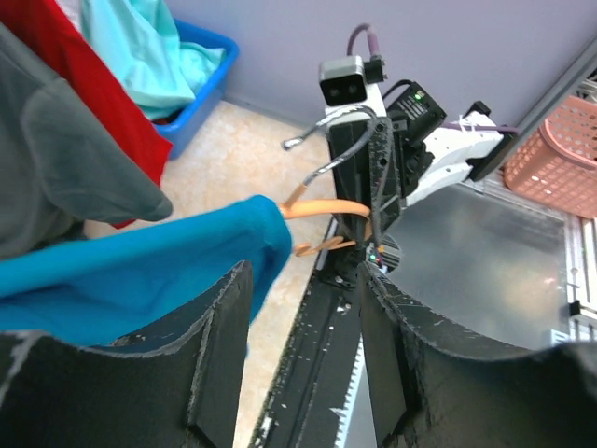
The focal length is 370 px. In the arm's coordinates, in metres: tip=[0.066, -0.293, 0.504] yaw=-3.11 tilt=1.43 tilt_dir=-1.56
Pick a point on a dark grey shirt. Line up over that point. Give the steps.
Dark grey shirt: pixel (67, 175)
Where the gripper would land: (265, 404)
Gap right in the picture ≈ -0.222 m
Gap up in the picture ≈ 0.173 m
Picture right, in the arm's axes = (cos(yaw), sin(yaw)) = (cos(-3.11), sin(-3.11)) = (-1.000, -0.032)
Picture up, in the arm's axes = (-sin(yaw), cos(yaw)) = (0.032, -1.000)
Move = gap right × picture right + gap up × picture up = -0.222 × (-1.000, -0.032) + 0.173 × (0.032, -1.000) = (0.228, -0.166) m
Goal = tip + move = (0.066, -0.293) + (0.228, -0.166) = (0.294, -0.459) m
Distance to move = √(0.228² + (-0.166)²) = 0.282 m
Lined up already (within 0.02 m)? 0.282 ≥ 0.02, so no
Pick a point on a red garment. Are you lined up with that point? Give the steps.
Red garment: pixel (38, 22)
Where the gripper would land: (265, 404)
Gap right in the picture ≈ -0.222 m
Gap up in the picture ≈ 0.244 m
Picture right, in the arm's axes = (cos(yaw), sin(yaw)) = (cos(-3.11), sin(-3.11)) = (-1.000, -0.032)
Picture up, in the arm's axes = (-sin(yaw), cos(yaw)) = (0.032, -1.000)
Move = gap right × picture right + gap up × picture up = -0.222 × (-1.000, -0.032) + 0.244 × (0.032, -1.000) = (0.230, -0.237) m
Goal = tip + move = (0.066, -0.293) + (0.230, -0.237) = (0.296, -0.530) m
Distance to move = √(0.230² + (-0.237)²) = 0.330 m
Lined up (within 0.02 m)? 0.330 ≥ 0.02, so no
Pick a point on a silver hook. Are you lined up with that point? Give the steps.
Silver hook: pixel (337, 112)
Where the gripper would land: (265, 404)
Gap right in the picture ≈ 0.045 m
Gap up in the picture ≈ 0.227 m
Picture right, in the arm's axes = (cos(yaw), sin(yaw)) = (cos(-3.11), sin(-3.11)) = (-1.000, -0.032)
Picture up, in the arm's axes = (-sin(yaw), cos(yaw)) = (0.032, -1.000)
Move = gap right × picture right + gap up × picture up = 0.045 × (-1.000, -0.032) + 0.227 × (0.032, -1.000) = (-0.038, -0.228) m
Goal = tip + move = (0.066, -0.293) + (-0.038, -0.228) = (0.028, -0.521) m
Distance to move = √((-0.038)² + (-0.228)²) = 0.231 m
Lined up (within 0.02 m)? 0.231 ≥ 0.02, so no
